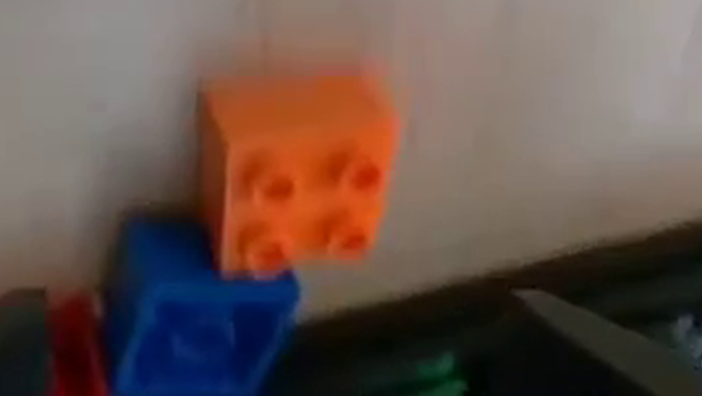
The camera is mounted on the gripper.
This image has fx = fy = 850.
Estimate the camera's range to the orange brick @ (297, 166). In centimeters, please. about 14.8 centimeters
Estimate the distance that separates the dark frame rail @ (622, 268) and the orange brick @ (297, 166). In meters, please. about 0.111 meters
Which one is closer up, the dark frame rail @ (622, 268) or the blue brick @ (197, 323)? the blue brick
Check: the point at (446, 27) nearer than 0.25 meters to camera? yes
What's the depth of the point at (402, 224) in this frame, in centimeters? about 19.8 centimeters
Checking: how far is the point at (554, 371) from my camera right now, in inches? about 3.9 inches
